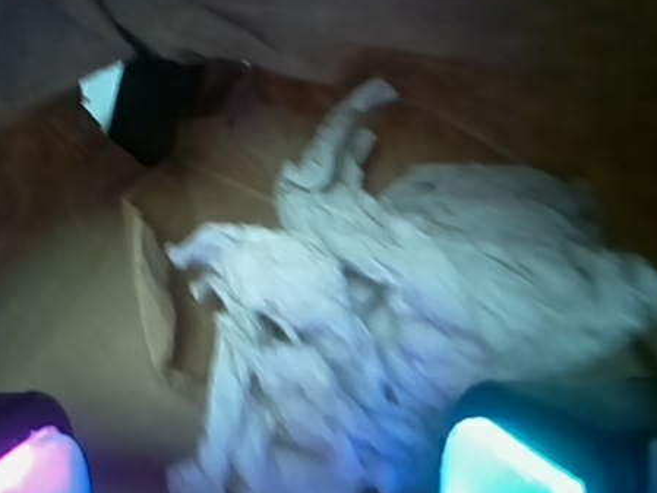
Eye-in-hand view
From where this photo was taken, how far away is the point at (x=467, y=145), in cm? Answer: Around 10.8 centimeters
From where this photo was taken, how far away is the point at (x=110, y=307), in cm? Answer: Around 10.4 centimeters
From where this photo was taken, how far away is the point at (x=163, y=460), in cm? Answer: Around 9.3 centimeters
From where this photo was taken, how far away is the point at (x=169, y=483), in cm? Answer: Around 9.1 centimeters
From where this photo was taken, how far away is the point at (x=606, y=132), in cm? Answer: Around 9.1 centimeters
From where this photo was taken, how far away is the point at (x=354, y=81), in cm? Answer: Around 9.8 centimeters
